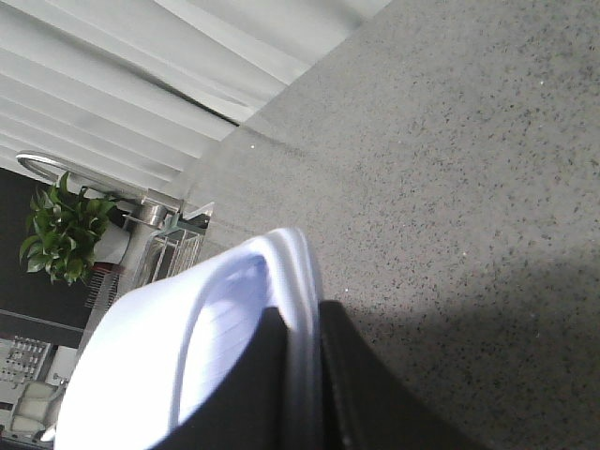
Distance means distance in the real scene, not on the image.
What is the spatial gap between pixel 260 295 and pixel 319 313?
0.06 metres

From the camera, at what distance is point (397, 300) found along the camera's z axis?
1.201 feet

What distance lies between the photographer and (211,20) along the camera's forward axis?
679 millimetres

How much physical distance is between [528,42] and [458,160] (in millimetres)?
99

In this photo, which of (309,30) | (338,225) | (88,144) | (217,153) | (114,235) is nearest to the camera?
(338,225)

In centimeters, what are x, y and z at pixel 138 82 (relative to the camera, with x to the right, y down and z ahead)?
(-33.8, -27.0, 94.4)

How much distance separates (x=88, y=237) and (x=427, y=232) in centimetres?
154.6

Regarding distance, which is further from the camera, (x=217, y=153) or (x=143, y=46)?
(x=217, y=153)

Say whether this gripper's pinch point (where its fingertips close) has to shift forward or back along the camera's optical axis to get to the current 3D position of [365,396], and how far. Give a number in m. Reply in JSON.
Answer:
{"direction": "back", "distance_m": 0.043}

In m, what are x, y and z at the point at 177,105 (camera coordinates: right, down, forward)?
(-0.270, -0.236, 0.989)

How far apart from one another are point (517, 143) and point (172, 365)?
0.914 feet

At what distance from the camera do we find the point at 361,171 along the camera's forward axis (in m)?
0.49

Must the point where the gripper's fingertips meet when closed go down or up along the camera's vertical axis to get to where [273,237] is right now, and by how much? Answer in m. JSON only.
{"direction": "up", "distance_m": 0.025}

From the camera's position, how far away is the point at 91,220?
166.6 cm

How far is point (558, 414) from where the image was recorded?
0.766 ft

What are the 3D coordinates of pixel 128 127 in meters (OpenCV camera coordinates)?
(-0.432, -0.216, 1.142)

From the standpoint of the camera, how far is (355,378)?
79 millimetres

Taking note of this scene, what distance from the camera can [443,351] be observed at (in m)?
0.31

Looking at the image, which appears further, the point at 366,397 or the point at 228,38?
the point at 228,38

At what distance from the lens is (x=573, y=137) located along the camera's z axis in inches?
11.23

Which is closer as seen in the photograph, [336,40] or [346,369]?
[346,369]

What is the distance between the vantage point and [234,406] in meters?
0.07

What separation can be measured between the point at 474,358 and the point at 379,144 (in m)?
0.25

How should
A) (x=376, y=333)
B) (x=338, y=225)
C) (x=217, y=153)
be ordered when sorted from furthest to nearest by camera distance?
(x=217, y=153) > (x=338, y=225) > (x=376, y=333)

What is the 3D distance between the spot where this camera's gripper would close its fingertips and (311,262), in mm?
20

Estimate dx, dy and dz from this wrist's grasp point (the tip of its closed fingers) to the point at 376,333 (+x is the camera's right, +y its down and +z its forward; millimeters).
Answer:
(59, 64, 257)

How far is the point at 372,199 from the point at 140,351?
1.083 ft
